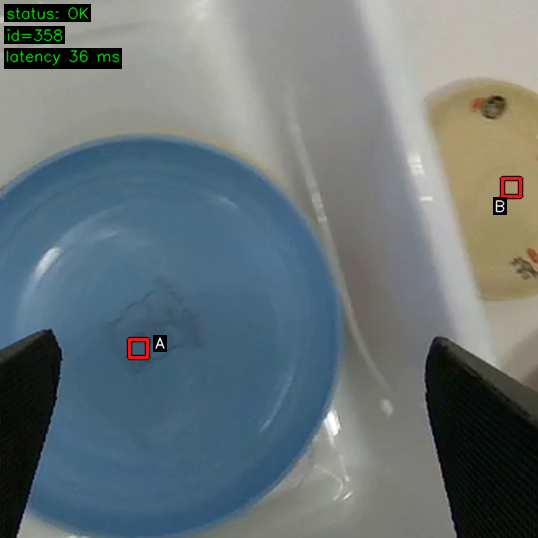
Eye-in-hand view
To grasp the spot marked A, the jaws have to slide left.
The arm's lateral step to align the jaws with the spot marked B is 179 mm to the right.
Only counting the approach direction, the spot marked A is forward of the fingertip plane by 96 mm.
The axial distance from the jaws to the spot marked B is 255 mm.
